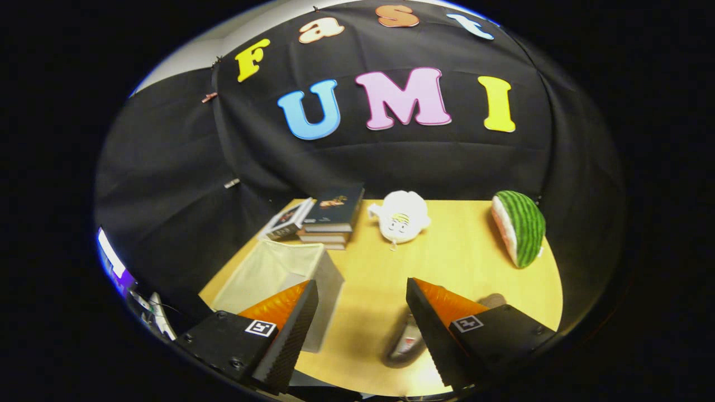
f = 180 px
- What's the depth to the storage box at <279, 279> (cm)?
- Around 45.1cm.
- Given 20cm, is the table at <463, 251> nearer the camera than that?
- no
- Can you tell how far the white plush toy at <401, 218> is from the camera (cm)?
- That's 51.9cm.
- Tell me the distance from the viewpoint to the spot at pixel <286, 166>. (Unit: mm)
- Close to 922mm.
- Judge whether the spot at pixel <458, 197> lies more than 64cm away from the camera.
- yes
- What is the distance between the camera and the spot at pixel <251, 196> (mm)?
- It's 1052mm away.
